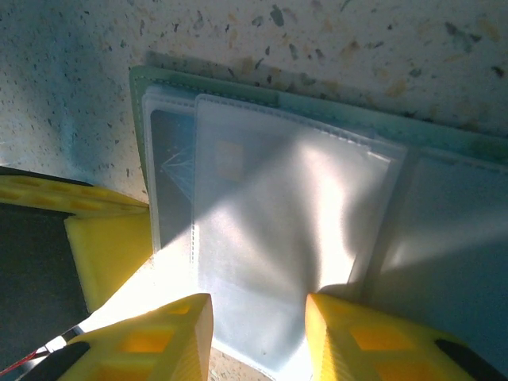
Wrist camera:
If you rotated this photo by 180 degrees, would the dark card at (171, 159) be the lower of the two, compared with the top sleeve at (270, 222)?

Yes

Packing a shelf left to right in the order shown in the photo, does the dark card at (171, 159) go in after or before the top sleeve at (270, 222)?

Before

For someone facing the camera, would it be right to tell them the dark card at (171, 159) is on their left compared to the top sleeve at (270, 222)?

No

